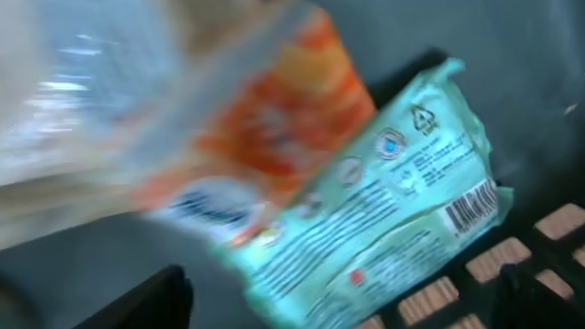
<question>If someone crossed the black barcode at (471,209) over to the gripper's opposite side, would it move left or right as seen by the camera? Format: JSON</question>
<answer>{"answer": "left"}</answer>
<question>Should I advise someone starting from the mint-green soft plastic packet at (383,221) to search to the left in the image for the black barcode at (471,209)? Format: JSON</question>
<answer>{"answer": "no"}</answer>
